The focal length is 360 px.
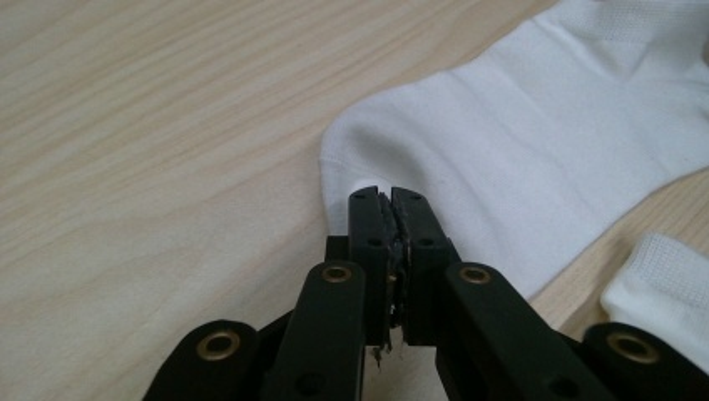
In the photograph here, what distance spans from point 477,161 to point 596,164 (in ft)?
0.161

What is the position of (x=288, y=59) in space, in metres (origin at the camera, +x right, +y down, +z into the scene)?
(-0.027, -0.057, 0.145)

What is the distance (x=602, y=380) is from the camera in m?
0.056

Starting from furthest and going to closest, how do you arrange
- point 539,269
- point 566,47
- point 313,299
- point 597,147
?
point 566,47
point 597,147
point 539,269
point 313,299

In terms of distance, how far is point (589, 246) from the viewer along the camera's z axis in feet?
0.401

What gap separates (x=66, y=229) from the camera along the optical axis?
112 mm

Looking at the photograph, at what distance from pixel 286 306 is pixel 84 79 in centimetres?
11.5

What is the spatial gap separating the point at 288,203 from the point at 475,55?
0.101 m

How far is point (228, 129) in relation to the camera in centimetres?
13.1

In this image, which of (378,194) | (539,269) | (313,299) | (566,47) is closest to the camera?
(313,299)

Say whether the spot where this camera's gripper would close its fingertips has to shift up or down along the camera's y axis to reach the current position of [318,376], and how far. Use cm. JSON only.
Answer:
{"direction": "down", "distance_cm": 1.7}

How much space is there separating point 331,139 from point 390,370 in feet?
0.235

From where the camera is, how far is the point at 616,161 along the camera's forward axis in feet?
0.449

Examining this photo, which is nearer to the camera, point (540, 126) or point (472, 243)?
point (472, 243)

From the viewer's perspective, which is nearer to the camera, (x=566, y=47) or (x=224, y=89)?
(x=224, y=89)

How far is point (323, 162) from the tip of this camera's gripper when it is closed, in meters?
0.029

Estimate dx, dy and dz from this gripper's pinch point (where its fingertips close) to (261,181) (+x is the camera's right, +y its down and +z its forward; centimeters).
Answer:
(-4.1, -1.4, 1.0)

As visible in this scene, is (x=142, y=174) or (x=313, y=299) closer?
(x=313, y=299)

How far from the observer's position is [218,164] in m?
0.125

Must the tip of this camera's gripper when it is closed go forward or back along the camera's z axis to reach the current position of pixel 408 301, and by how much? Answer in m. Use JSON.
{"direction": "back", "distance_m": 0.036}

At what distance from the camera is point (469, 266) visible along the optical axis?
7.4 cm

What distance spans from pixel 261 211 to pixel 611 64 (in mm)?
158

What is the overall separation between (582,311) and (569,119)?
75 millimetres

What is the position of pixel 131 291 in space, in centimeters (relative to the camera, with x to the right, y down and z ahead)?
(-6.6, 2.7, 10.7)

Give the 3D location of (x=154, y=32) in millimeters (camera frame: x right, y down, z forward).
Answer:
(-81, -68, 146)

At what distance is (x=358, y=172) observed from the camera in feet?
0.362

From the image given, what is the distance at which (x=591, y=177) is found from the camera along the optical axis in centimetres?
13.3
